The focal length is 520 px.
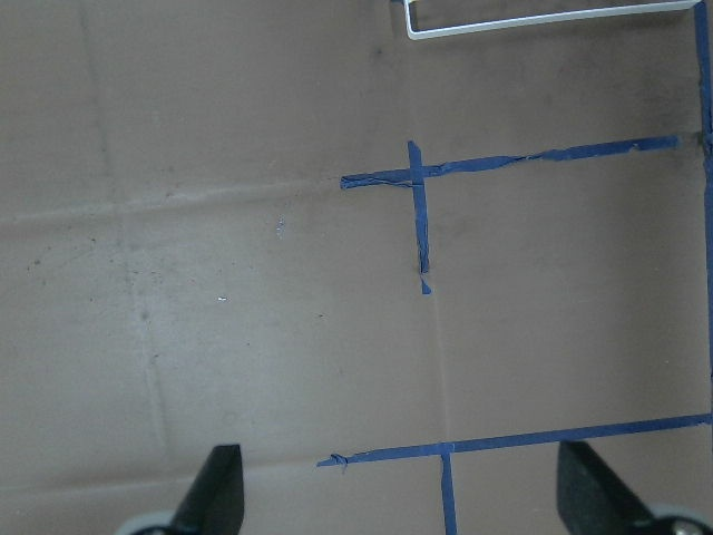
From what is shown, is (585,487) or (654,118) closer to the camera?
(585,487)

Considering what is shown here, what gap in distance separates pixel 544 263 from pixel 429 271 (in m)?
0.097

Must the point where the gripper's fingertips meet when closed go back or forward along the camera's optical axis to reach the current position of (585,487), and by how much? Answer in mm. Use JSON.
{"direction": "back", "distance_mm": 32}

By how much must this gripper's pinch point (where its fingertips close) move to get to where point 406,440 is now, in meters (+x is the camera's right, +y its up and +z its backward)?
(0.030, -0.095, -0.297)

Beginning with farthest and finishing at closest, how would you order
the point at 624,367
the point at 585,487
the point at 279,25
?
the point at 624,367 > the point at 279,25 > the point at 585,487

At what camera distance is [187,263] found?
0.441m

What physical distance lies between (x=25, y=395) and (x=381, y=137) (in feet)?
1.264

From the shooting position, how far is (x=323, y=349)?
0.448 meters

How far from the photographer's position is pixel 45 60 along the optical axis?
42.1 centimetres

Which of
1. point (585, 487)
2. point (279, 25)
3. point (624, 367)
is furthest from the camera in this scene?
point (624, 367)

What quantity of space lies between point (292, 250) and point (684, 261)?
330 millimetres

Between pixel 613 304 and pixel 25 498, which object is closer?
pixel 613 304

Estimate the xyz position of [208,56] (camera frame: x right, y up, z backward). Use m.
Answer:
(-0.121, 0.171, -0.419)

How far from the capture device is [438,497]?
0.464 meters

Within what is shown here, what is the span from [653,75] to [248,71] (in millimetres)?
327

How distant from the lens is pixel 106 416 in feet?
1.506

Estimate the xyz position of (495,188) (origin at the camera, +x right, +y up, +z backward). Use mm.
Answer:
(113, 65, -430)

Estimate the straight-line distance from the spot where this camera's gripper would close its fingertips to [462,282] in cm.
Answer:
29.3

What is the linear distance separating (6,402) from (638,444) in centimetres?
56.2

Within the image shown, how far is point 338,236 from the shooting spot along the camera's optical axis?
43.6cm

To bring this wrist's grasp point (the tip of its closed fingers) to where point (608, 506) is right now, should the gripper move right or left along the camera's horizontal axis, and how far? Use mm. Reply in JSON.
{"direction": "right", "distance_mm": 44}

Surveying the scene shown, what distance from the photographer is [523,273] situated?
0.438 metres

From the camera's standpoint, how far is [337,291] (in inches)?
17.41

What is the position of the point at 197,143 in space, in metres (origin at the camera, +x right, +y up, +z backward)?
(-0.133, 0.103, -0.428)

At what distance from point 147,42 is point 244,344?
26.1 centimetres

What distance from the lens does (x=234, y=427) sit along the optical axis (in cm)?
45.9
